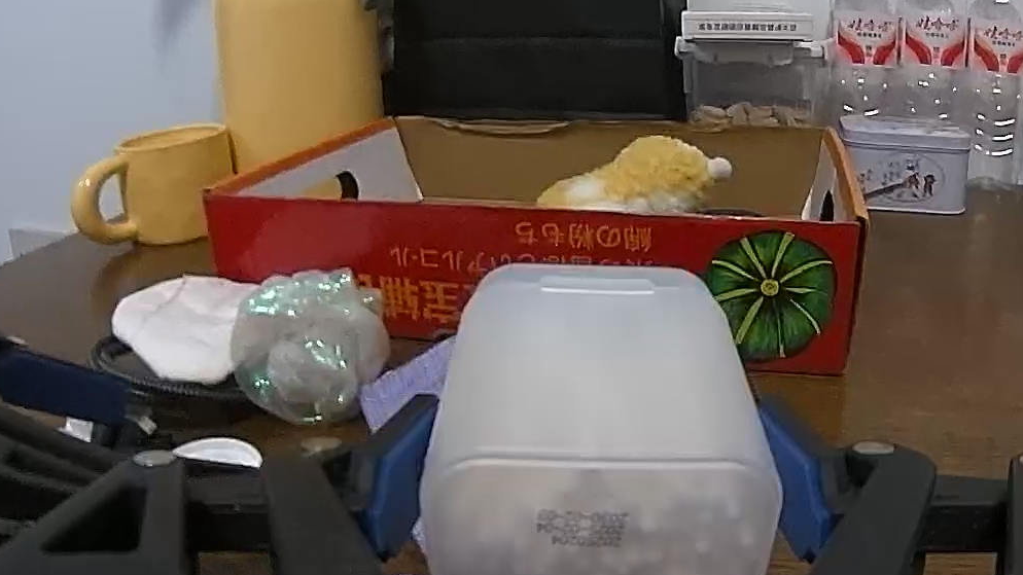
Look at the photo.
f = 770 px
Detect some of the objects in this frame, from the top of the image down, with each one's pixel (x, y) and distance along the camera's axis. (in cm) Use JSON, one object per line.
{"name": "yellow plush toy", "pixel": [656, 173], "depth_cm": 40.1}
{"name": "yellow mug", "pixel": [163, 176], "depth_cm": 50.2}
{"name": "red cardboard box", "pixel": [421, 210], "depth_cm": 33.4}
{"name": "crumpled clear plastic", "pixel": [304, 346], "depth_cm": 27.2}

